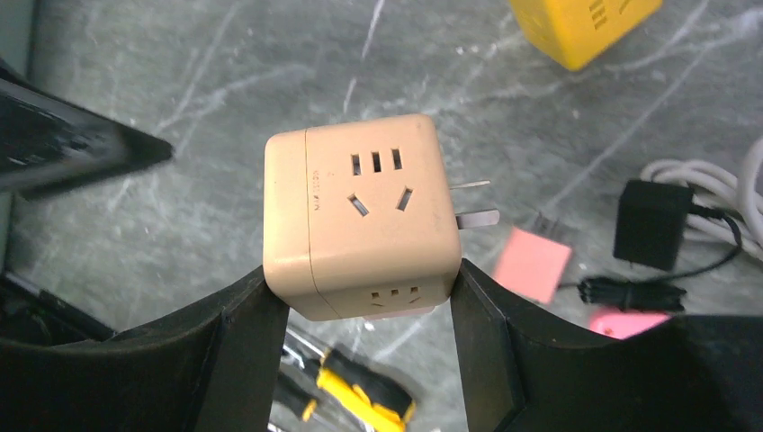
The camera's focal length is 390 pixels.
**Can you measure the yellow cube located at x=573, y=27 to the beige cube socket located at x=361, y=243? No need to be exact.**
Taking depth into account, the yellow cube located at x=573, y=27 and the beige cube socket located at x=361, y=243 are 184 millimetres apart.

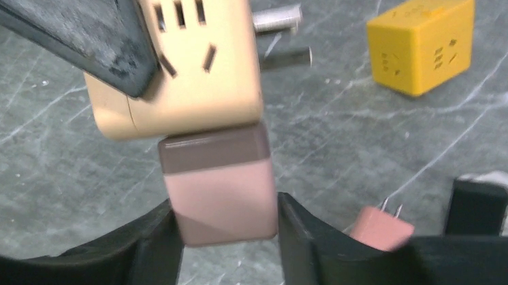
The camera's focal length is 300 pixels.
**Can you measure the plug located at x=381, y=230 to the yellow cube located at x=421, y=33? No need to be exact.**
Taking depth into account, the plug located at x=381, y=230 and the yellow cube located at x=421, y=33 are 156 millimetres apart.

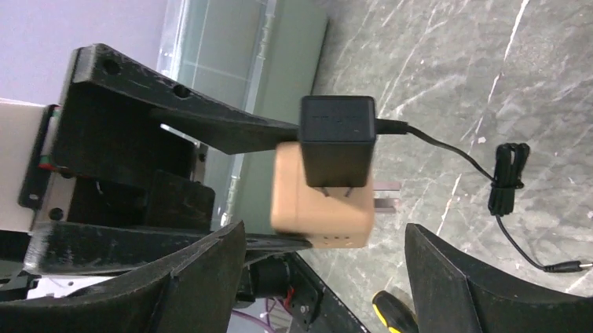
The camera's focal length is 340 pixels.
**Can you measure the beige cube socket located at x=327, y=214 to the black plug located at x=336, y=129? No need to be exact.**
Taking depth into account, the beige cube socket located at x=327, y=214 and the black plug located at x=336, y=129 are 53 millimetres apart.

